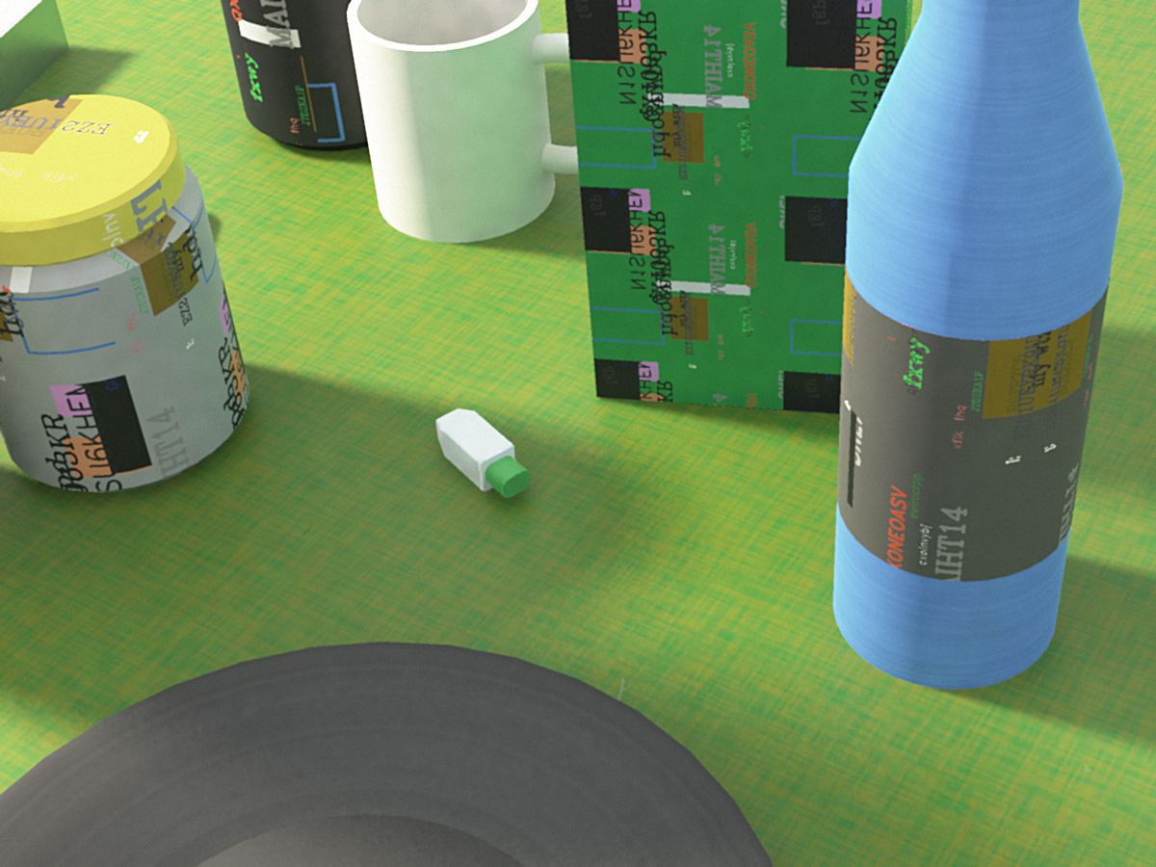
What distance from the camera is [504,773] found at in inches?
17.21

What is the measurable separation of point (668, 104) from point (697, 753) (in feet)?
0.580

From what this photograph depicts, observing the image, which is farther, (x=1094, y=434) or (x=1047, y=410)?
(x=1094, y=434)

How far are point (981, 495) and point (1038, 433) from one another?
21mm

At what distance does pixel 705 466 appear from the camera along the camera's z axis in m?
0.534

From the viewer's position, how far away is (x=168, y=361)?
51.6 cm

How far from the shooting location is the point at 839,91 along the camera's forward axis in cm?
47.4

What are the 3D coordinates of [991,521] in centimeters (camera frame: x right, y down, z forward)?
(9.9, 2.1, 42.2)

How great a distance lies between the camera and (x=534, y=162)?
2.067 ft

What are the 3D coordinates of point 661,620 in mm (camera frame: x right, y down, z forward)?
(23, 52, 486)

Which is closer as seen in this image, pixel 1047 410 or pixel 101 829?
pixel 1047 410

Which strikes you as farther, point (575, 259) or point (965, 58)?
point (575, 259)

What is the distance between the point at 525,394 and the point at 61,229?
0.516 feet

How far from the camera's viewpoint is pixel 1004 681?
0.461 meters

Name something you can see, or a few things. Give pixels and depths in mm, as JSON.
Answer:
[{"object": "mug", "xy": [459, 114], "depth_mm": 601}, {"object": "plug", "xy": [481, 453], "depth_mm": 526}]

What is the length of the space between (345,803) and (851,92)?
229 millimetres

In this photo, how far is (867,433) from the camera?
1.387 ft

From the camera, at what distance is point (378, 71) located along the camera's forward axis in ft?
1.966
